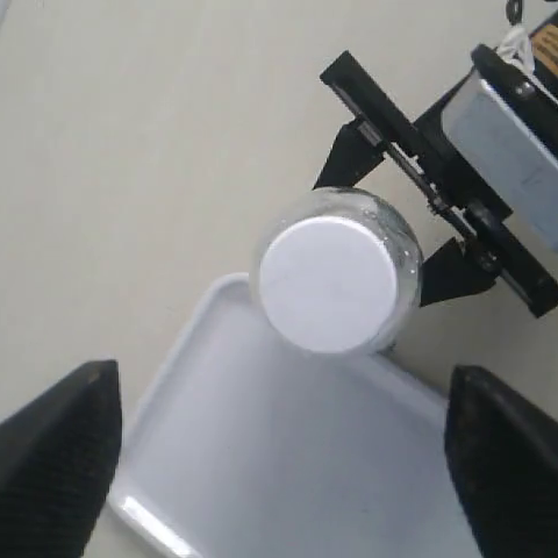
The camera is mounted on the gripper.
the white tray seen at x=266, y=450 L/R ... left
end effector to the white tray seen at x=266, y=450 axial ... 8 inches
